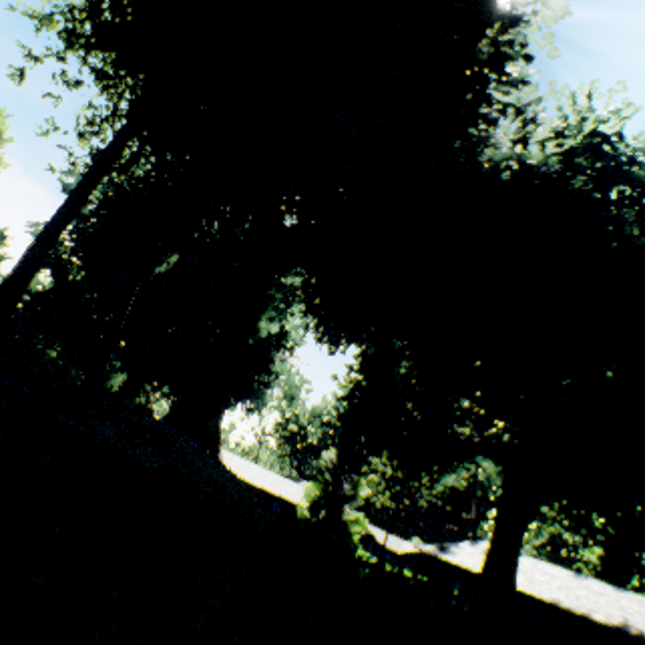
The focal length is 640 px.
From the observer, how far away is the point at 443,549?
1825 inches

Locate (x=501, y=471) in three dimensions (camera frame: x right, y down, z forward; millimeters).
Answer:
(9799, 8101, 39588)

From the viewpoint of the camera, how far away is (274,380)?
190ft

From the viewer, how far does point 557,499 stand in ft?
127

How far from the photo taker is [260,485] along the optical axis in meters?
77.7

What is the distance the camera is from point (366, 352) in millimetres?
43055

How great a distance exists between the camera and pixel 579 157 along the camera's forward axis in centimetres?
2711

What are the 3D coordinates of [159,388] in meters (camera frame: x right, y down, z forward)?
(-16.28, 6.58, 64.23)

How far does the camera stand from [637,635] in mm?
35063

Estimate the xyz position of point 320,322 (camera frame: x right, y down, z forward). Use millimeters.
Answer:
(-198, -57, 36424)

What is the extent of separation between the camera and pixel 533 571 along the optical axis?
43.9m

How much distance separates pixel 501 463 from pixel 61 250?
135 ft

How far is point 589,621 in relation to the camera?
125 feet
